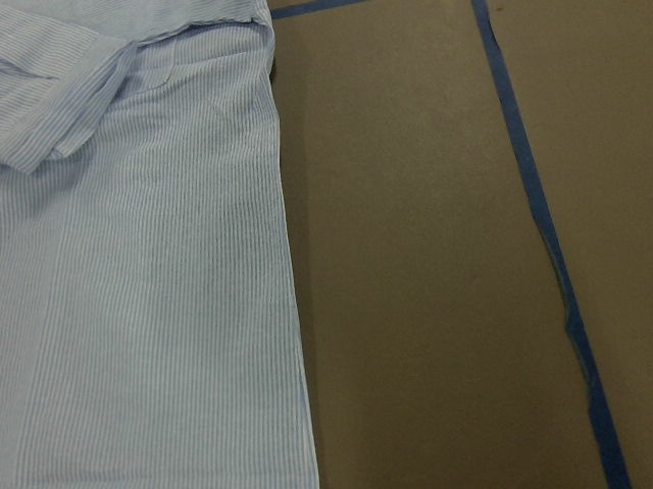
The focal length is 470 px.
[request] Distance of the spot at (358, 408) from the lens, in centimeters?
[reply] ~23.9 cm
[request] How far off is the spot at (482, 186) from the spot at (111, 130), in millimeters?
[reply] ~251 mm
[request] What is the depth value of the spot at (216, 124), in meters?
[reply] ~0.321 m
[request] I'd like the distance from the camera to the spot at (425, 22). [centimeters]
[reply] ~32.5 cm
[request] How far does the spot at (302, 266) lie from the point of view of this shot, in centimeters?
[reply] ~27.2 cm
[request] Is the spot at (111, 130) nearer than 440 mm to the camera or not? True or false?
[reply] True
